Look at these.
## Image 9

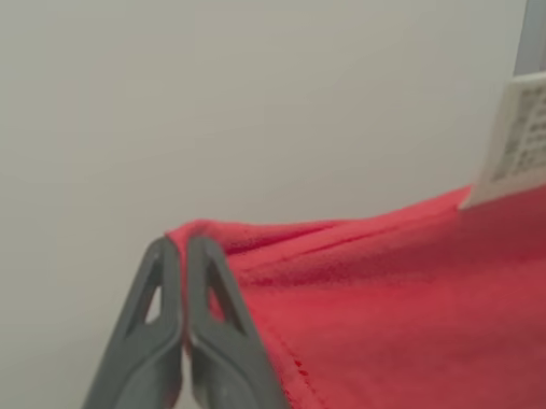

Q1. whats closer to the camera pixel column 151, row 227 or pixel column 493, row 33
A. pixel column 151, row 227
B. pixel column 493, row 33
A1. A. pixel column 151, row 227

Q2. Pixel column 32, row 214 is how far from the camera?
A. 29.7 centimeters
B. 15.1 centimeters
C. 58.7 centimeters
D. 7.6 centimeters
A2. A. 29.7 centimeters

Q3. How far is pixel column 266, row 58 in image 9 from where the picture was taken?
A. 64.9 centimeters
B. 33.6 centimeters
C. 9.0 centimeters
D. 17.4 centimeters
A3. B. 33.6 centimeters

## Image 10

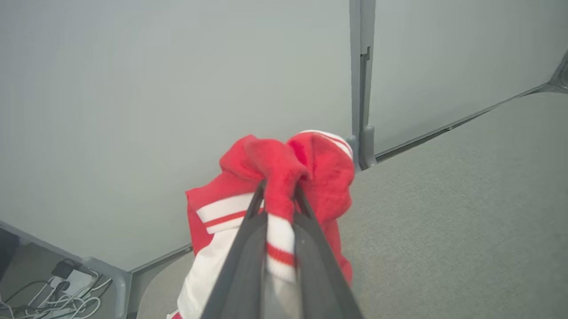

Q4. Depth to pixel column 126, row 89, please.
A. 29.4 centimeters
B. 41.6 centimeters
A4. B. 41.6 centimeters

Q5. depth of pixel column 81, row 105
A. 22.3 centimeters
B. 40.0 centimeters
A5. B. 40.0 centimeters

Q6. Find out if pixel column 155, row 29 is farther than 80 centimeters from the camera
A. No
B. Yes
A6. A. No

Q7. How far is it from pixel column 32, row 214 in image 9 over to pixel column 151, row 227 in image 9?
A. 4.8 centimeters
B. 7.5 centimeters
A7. B. 7.5 centimeters

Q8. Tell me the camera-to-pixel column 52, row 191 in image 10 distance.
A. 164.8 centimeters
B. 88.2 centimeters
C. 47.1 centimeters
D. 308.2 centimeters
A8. C. 47.1 centimeters

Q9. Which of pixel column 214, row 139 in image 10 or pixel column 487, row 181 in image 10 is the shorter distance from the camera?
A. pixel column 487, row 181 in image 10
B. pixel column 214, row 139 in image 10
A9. A. pixel column 487, row 181 in image 10

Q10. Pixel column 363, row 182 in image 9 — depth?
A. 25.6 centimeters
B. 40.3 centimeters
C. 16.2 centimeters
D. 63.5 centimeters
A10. B. 40.3 centimeters

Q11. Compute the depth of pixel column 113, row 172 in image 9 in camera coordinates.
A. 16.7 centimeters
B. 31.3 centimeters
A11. B. 31.3 centimeters

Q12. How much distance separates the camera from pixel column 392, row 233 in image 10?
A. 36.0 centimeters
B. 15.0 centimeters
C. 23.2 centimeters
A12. A. 36.0 centimeters

